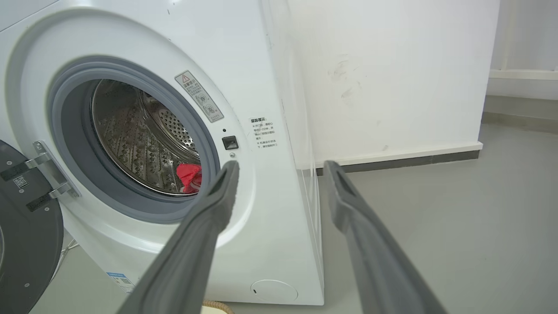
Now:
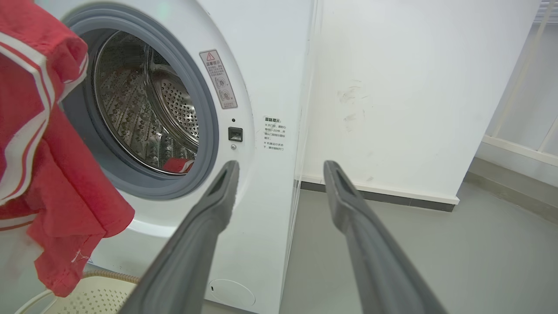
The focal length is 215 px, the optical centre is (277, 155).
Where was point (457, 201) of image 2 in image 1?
[480, 146]
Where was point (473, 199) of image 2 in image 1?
[498, 139]
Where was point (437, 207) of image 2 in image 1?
[461, 158]
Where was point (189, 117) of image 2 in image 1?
[190, 138]
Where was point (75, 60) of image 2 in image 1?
moved
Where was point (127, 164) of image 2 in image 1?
[147, 196]
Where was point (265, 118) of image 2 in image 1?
[251, 120]
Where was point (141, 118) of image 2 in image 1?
[150, 151]
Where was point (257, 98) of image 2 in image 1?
[237, 103]
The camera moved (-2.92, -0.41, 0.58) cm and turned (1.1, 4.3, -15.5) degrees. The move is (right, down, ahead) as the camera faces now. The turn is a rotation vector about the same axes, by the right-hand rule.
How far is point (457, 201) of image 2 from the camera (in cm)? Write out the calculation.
Same point in image 1: (480, 146)
Lens distortion: too large to triangulate
Depth ≈ 88.5 cm
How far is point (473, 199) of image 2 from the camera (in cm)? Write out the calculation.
Same point in image 1: (498, 139)
Lens distortion: too large to triangulate
Depth ≈ 101.8 cm
